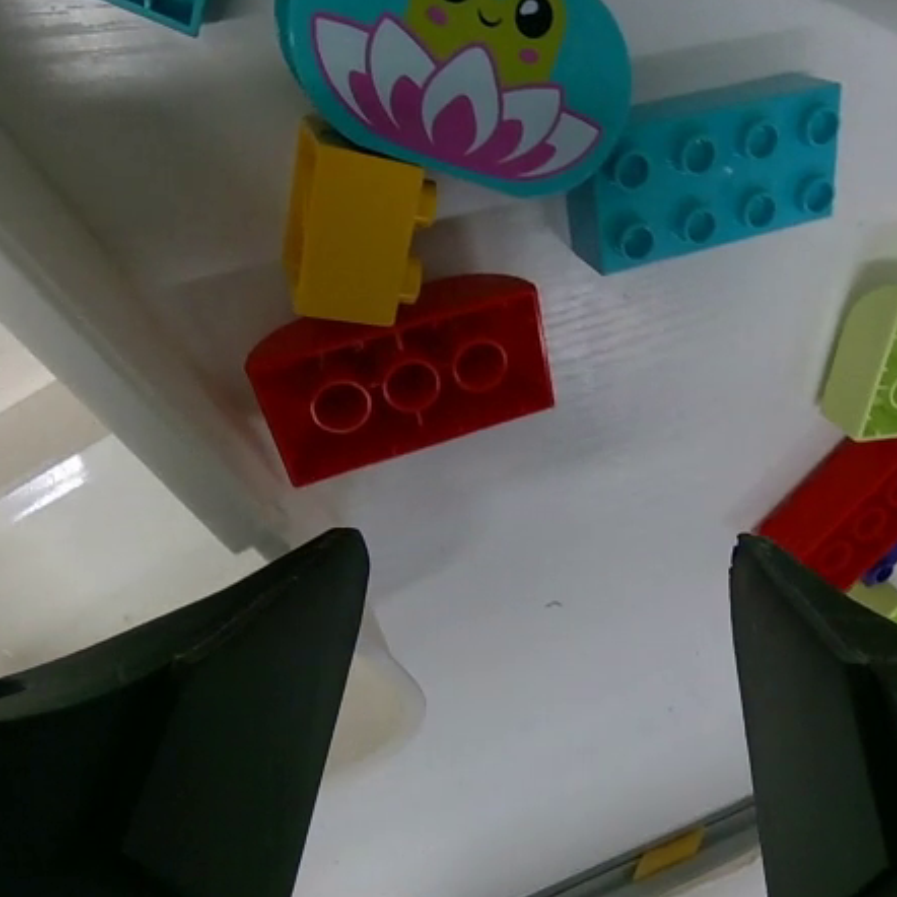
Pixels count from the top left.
If a vertical line swept across the image from right to left, which would it hit last: the cyan lego at (x=725, y=165) or the red lego at (x=352, y=394)?
A. the cyan lego
B. the red lego
Answer: B.
Horizontally in the camera view, the space between the cyan lego at (x=725, y=165) and the red lego at (x=352, y=394) lies on which side of the red lego at (x=352, y=394), right or left?
A. left
B. right
Answer: B.
